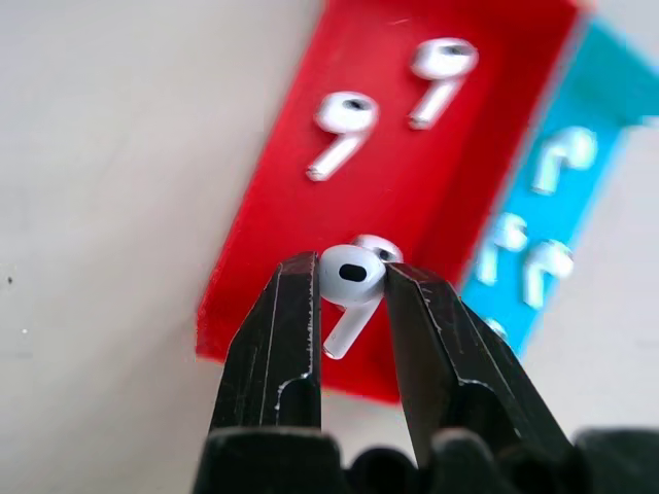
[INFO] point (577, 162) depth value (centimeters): 17.0
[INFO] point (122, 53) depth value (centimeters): 12.0
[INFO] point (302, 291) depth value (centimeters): 7.8
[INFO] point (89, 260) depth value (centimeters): 12.8
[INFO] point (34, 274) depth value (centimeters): 12.5
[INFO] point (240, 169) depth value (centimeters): 13.6
